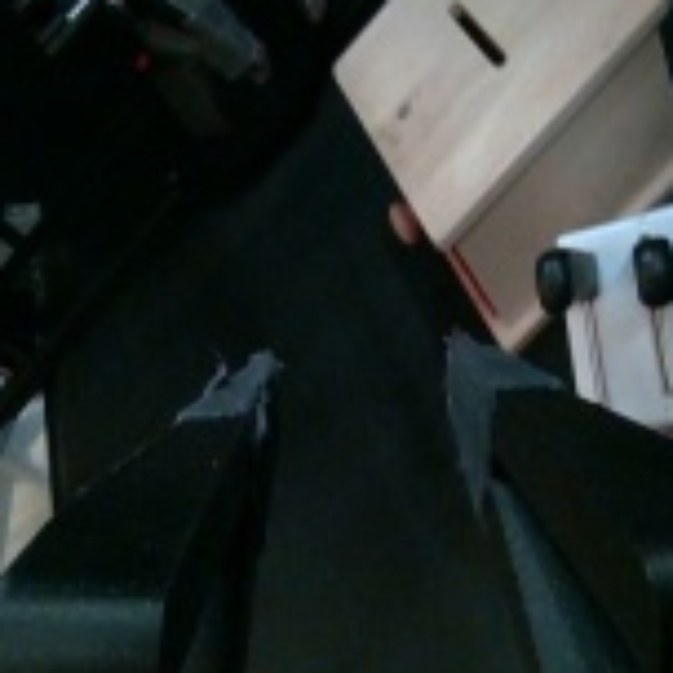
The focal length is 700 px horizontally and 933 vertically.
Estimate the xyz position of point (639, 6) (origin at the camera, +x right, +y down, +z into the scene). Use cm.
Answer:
(15.1, -12.3, 34.0)

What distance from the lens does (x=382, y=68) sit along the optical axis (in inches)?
16.78

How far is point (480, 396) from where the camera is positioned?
125 mm

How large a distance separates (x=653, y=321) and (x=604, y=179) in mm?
140

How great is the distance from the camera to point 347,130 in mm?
599

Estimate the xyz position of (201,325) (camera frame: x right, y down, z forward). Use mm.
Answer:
(-119, -8, 614)

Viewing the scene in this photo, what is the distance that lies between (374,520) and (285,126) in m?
0.299

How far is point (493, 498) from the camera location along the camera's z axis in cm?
12.5

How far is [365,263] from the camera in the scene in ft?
1.754

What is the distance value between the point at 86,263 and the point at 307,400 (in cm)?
33.1

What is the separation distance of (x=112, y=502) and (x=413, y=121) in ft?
1.093

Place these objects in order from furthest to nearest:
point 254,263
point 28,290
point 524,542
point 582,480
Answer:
point 28,290
point 254,263
point 524,542
point 582,480

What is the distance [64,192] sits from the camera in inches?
29.51

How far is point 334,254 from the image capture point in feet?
1.822

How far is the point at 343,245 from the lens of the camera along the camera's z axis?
554 mm

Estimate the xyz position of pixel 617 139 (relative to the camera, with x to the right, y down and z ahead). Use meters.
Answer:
(0.157, -0.082, 0.384)

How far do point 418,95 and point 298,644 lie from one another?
0.267 metres

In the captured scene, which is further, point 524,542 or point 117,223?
point 117,223

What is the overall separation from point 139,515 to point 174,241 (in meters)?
0.615

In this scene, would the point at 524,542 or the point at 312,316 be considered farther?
the point at 312,316

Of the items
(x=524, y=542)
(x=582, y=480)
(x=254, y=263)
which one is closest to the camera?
(x=582, y=480)

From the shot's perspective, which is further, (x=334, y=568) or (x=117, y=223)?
(x=117, y=223)

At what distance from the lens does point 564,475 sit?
93mm
